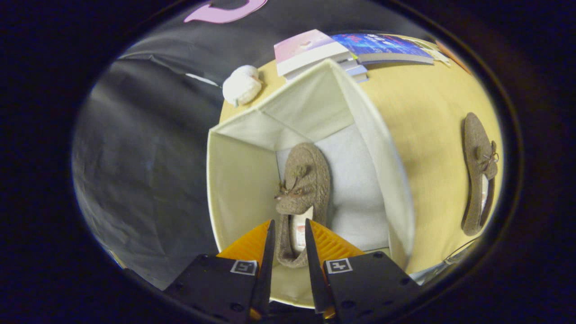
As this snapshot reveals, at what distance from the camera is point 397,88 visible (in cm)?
19.9

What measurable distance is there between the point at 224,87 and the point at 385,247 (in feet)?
1.982

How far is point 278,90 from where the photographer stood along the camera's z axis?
0.124 meters

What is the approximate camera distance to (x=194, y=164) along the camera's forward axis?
1.800ft

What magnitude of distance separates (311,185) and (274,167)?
10.4cm

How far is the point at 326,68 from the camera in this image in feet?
0.334

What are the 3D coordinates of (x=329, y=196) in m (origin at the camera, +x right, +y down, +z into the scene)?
(0.060, 0.053, 0.226)

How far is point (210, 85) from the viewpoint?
603 millimetres

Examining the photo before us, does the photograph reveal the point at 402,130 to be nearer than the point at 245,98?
Yes

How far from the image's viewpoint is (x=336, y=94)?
5.51 inches

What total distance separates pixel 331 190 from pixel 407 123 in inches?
7.64

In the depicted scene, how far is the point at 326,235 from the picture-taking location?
0.109 m

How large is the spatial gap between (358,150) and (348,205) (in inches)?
3.88

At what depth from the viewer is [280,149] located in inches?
11.33

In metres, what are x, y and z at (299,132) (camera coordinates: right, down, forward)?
(0.011, -0.061, 0.215)

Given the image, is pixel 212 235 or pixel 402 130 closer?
pixel 402 130

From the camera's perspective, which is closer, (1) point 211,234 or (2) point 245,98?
(2) point 245,98

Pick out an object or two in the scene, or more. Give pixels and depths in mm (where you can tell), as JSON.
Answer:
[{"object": "open storage box", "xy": [234, 179], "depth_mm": 204}, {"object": "blue-covered book", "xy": [382, 47]}, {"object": "tabletop", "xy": [428, 117]}, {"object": "brown slipper", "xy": [300, 193]}]
